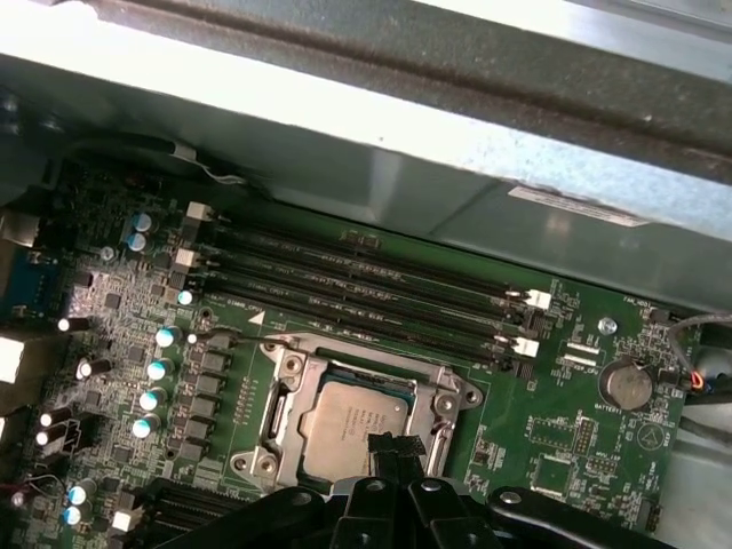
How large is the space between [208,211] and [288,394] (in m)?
0.086

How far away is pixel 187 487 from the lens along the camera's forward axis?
0.202 meters

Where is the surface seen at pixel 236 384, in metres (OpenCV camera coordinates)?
(-0.059, 0.047, 0.205)

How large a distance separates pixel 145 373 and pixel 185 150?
105mm

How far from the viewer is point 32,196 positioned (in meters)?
0.182

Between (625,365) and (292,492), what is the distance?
16.1cm

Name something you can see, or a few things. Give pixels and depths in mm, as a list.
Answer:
- cpu cover (295,368): 199 mm

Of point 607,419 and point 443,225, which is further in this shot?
point 607,419

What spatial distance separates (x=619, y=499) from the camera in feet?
0.673

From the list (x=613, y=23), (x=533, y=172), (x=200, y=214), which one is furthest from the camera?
(x=613, y=23)

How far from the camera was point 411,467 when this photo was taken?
0.134 m

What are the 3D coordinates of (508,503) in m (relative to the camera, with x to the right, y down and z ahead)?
(0.035, 0.054, 0.109)

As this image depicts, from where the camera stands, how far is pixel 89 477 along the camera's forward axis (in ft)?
0.671

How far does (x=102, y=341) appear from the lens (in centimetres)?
20.4

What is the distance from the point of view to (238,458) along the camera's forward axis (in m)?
0.203

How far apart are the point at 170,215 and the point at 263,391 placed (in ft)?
0.297

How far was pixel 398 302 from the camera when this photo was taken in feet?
0.667

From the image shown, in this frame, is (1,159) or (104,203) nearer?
(1,159)
